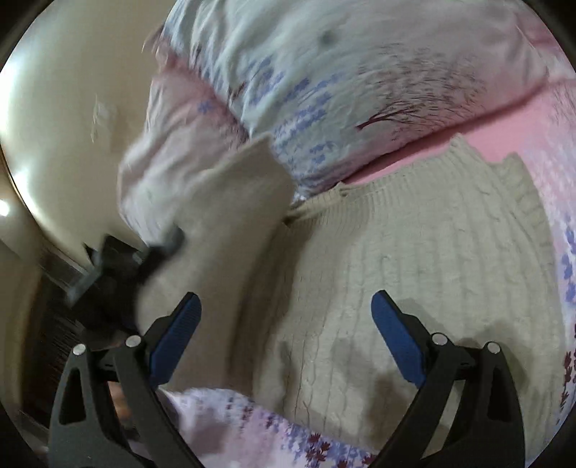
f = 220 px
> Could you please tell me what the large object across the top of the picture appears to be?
A floral pillow
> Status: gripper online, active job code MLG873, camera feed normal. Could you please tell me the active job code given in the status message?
The active job code is MLG873.
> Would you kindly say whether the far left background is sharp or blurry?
Blurry
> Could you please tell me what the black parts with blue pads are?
They are the fingers of a gripper.
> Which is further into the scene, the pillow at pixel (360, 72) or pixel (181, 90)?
pixel (181, 90)
